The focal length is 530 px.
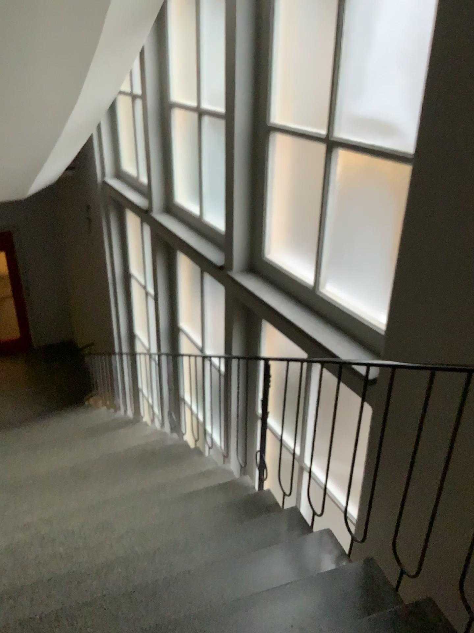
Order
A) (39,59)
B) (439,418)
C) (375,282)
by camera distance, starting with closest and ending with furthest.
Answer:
(439,418), (375,282), (39,59)

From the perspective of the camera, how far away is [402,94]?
7.34ft

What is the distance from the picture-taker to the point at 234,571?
2.12 meters

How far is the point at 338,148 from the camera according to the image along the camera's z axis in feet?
8.82

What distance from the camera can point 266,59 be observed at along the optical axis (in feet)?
10.3

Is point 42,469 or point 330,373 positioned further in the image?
point 42,469

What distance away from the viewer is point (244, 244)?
359 centimetres

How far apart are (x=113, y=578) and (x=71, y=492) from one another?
150 cm

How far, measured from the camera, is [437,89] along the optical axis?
1.77m

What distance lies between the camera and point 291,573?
204cm

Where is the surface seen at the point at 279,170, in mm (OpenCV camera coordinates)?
(284, -916, 3496)

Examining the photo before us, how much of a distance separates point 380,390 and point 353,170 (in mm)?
1085

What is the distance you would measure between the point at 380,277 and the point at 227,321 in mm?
1634

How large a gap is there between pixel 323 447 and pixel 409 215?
104cm

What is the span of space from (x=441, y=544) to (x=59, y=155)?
4342 millimetres

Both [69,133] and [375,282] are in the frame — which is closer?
[375,282]

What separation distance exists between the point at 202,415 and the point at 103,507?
1.14 m

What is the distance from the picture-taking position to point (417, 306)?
207cm

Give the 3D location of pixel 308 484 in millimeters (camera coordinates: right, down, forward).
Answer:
(334, 804, 2436)

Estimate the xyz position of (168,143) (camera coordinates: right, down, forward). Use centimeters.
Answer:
(-61, -150, 478)

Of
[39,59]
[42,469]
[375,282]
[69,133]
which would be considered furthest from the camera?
[69,133]

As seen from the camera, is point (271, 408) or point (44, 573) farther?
point (271, 408)

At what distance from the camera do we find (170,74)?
454 centimetres
